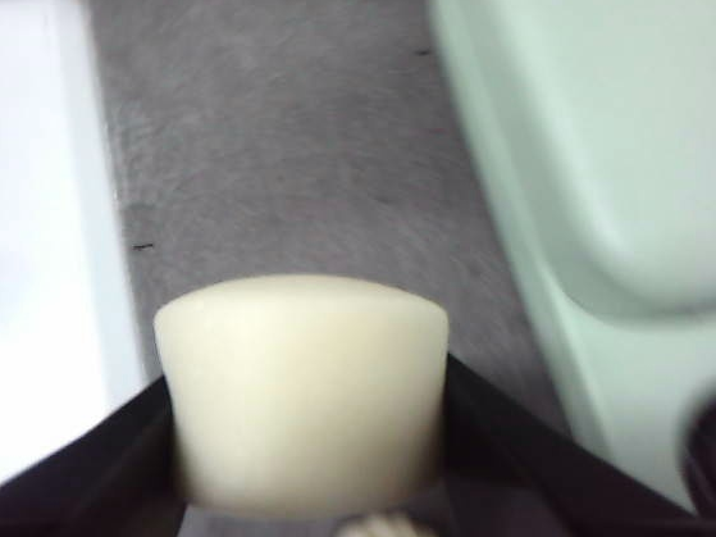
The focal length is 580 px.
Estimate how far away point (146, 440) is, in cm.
8.6
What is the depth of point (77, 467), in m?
0.078
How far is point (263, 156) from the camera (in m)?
0.254
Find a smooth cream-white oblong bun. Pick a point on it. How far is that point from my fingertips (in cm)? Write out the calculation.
Where the fingertips would meet: at (321, 367), depth ~ 12.3 cm
Smooth cream-white oblong bun: at (304, 378), depth ~ 8.3 cm
Forward = object depth - fingertip depth = 8.3 - 12.3 = -4.0 cm
Right of the fingertips ~ -0.3 cm
Down from the fingertips ~ -0.8 cm
Distance = sqrt(forward**2 + right**2 + down**2) = sqrt((-4.0)**2 + (-0.3)**2 + (-0.8)**2) = 4.1 cm
